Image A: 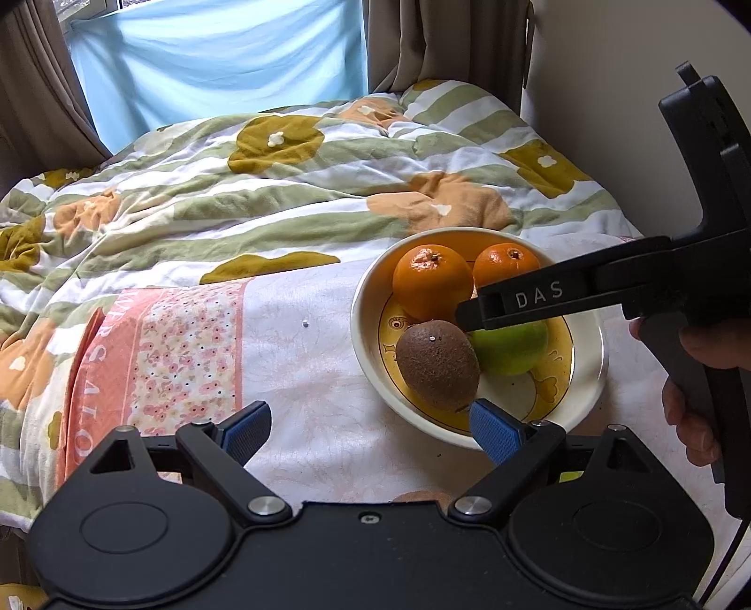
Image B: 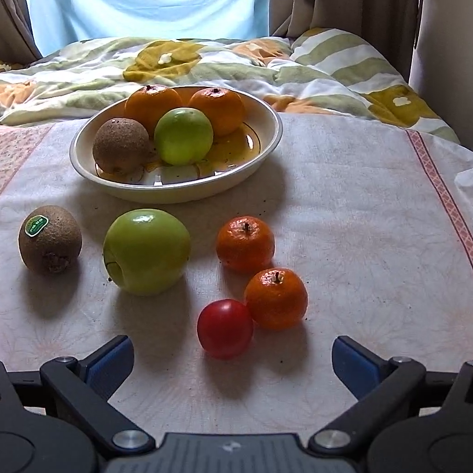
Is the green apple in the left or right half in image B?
left
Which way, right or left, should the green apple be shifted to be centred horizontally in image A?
left
